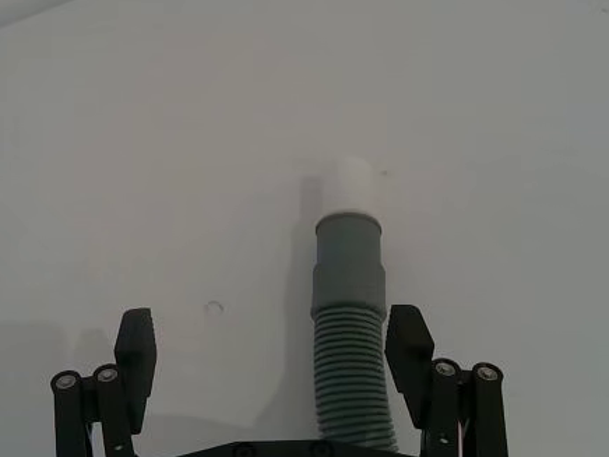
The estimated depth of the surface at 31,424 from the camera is 0.188 m.
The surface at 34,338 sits 0.203 m from the camera.
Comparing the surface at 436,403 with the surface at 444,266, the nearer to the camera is the surface at 436,403.
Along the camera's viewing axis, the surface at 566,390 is 0.197 m out.
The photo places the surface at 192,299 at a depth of 0.210 m.
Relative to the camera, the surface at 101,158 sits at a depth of 0.243 m.
